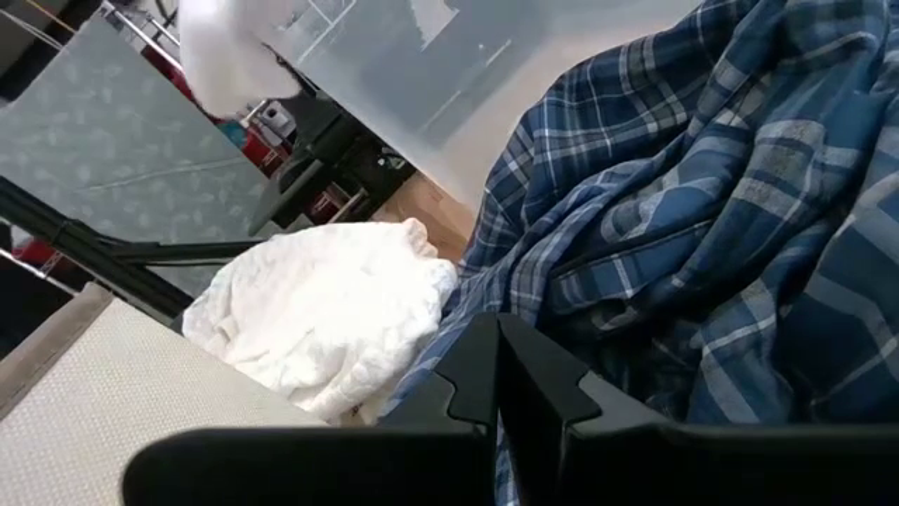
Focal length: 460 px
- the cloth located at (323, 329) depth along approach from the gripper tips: 20 centimetres
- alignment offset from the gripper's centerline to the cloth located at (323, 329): left 11 centimetres, down 12 centimetres
